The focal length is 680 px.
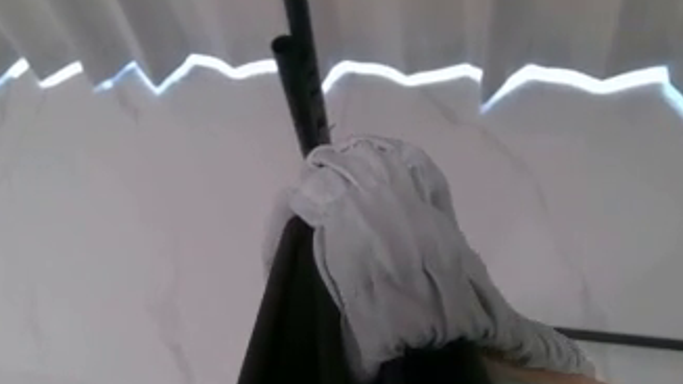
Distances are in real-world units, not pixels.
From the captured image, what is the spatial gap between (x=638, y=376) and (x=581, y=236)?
0.278 meters

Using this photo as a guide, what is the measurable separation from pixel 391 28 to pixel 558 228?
1.736 ft

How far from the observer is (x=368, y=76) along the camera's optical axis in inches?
61.71

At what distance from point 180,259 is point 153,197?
0.581ft

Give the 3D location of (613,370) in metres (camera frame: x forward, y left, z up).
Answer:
(1.152, -0.450, -0.300)

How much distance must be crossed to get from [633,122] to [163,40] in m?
1.029

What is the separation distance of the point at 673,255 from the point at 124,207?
109.2 cm

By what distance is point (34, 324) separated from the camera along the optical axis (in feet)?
4.308

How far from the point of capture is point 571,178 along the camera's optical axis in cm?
137.8

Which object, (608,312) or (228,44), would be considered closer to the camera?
(608,312)

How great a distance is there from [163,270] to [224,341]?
214 mm

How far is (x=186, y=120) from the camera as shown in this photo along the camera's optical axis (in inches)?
61.44

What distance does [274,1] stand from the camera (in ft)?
4.590

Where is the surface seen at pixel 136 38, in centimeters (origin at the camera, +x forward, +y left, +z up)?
(152.2, 46.4, 34.6)

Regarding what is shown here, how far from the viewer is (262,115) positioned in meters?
1.544

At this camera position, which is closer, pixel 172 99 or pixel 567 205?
pixel 567 205

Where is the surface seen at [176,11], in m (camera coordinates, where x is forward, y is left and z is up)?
(1.504, 0.368, 0.399)

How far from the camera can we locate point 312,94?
26.71 inches

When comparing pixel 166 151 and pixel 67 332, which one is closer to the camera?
pixel 67 332

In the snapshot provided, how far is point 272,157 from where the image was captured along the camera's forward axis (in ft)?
4.864

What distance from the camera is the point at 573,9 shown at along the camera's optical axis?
53.42 inches
